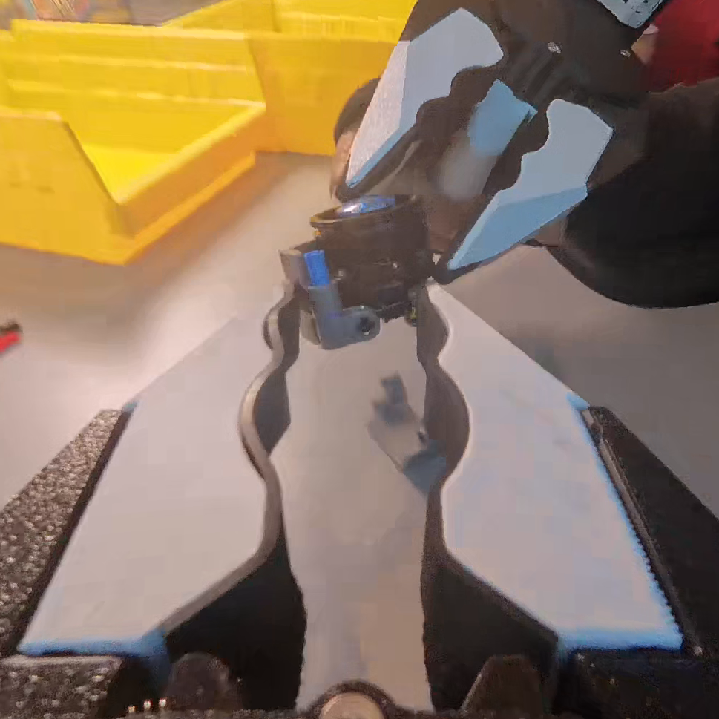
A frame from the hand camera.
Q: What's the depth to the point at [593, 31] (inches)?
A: Around 9.2 in.
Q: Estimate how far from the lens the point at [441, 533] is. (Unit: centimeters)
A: It's 7.6 cm away.
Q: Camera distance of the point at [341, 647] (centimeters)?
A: Depth: 20.5 cm.
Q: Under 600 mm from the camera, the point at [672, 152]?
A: Yes
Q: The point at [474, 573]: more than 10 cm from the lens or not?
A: No
